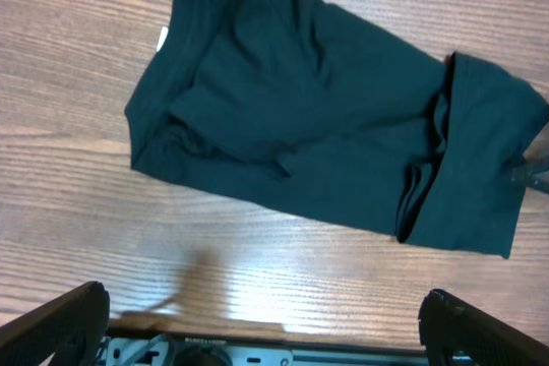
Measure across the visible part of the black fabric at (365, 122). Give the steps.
Real size ≈ 44.5 cm
Edges: (148, 66), (517, 162)
Apparent size = √((517 − 148)² + (162 − 66)²) = 381 px
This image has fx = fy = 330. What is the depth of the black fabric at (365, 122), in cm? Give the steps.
Depth = focal length × real size / apparent size = 330 × 44.5 / 381 = 38.5 cm
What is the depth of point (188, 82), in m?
0.35
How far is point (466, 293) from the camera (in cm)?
43.4
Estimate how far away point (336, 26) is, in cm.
36.4
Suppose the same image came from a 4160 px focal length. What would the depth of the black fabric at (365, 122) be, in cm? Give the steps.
Depth = focal length × real size / apparent size = 4160 × 44.5 / 381 = 485.9 cm
